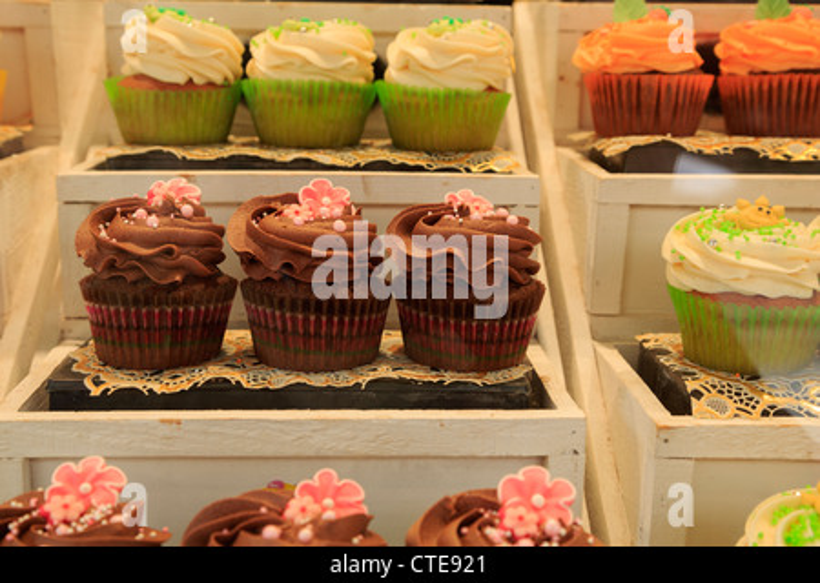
Judging from the image, how far is the green frosted cupcake in crate seen at column 447, row 86 from the cupcake with green sugar sprinkles seen at column 175, row 79?
14.1 centimeters
For the cupcake with green sugar sprinkles seen at column 175, row 79 and the dark brown cupcake wrapper seen at column 312, row 328, which is farther from the camera?
the cupcake with green sugar sprinkles
Distance of the green frosted cupcake in crate seen at column 447, row 86 from the lens?
72.5 centimeters
Which one is closer to the lens, the chocolate frosting swirl seen at column 268, row 514 or the black slate tray seen at column 303, row 398, in this image?
the chocolate frosting swirl
